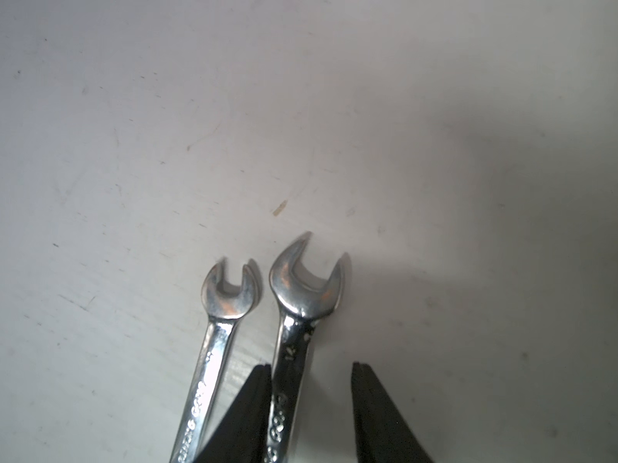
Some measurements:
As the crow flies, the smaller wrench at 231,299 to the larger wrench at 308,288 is 3.1 centimeters.
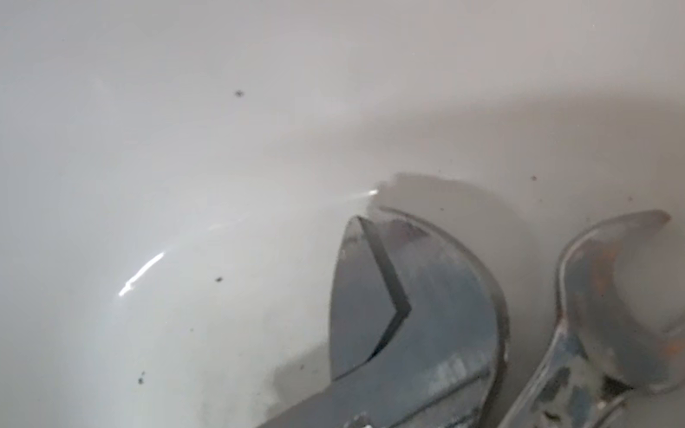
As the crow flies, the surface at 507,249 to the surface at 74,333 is 8.6 centimeters.
